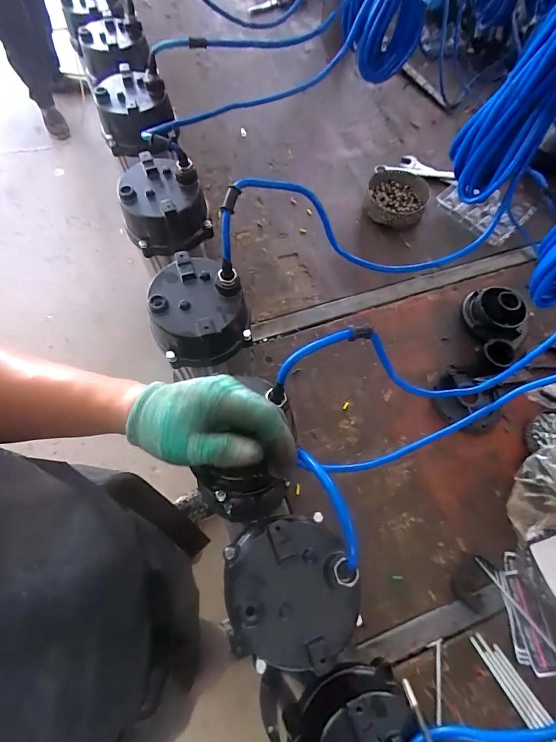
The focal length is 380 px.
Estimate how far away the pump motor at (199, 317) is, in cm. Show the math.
Edges: (186, 252), (186, 367)
True size ~ 14.0 cm
Size in the image = 367 - 252 = 115 px
Depth = focal length * true size / size in the image = 380 * 14.0 / 115 = 46.3 cm
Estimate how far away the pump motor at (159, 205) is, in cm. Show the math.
Edges: (144, 151), (171, 256)
True size ~ 15.0 cm
Size in the image = sqrt((171 - 144)**2 + (256 - 151)**2) = 108 px
Depth = focal length * true size / size in the image = 380 * 15.0 / 108 = 52.8 cm
